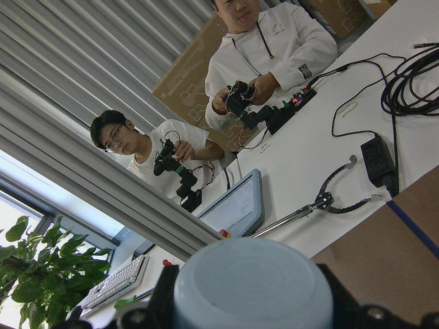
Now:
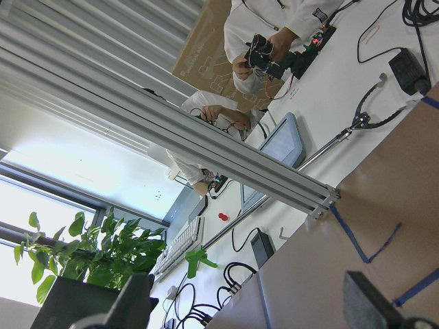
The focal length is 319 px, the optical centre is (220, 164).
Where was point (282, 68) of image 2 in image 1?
[257, 120]
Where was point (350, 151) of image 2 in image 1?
[307, 230]
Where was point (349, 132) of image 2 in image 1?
[310, 210]
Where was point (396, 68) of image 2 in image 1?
[366, 155]
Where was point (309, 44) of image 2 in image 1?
[288, 102]
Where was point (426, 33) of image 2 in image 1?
[402, 125]
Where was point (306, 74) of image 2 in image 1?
[279, 131]
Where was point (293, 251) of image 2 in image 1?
out of view
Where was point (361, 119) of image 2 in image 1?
[325, 199]
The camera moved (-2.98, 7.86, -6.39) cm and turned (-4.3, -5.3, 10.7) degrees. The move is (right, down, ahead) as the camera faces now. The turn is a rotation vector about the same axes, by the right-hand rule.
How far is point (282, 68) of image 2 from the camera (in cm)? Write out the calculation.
In image 1: (257, 120)
Lens distortion: small
Corrected for the turn = (257, 120) rotated by (4.3, 5.3, -10.7) degrees = (276, 86)
Shift in y = 86 − 68 = 18 px
Pixels from centre = 86 − 164 = -78 px
Depth = (focal length × move down − pixels from centre × move ahead) ÷ shift = (319 × 7.86 − (-78) × (-6.39)) ÷ 18 = (2507.34 − 498.42) ÷ 18 = 2008.92 ÷ 18 = 111.6 cm
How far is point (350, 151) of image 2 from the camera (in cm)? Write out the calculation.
In image 1: (307, 230)
Lens distortion: small
Corrected for the turn = (307, 230) rotated by (4.3, 5.3, -10.7) degrees = (347, 187)
Shift in y = 187 − 151 = 36 px
Pixels from centre = 187 − 164 = 23 px
Depth = (focal length × move down − pixels from centre × move ahead) ÷ shift = (319 × 7.86 − 23 × (-6.39)) ÷ 36 = (2507.34 − (-146.97)) ÷ 36 = 2654.31 ÷ 36 = 73.7 cm
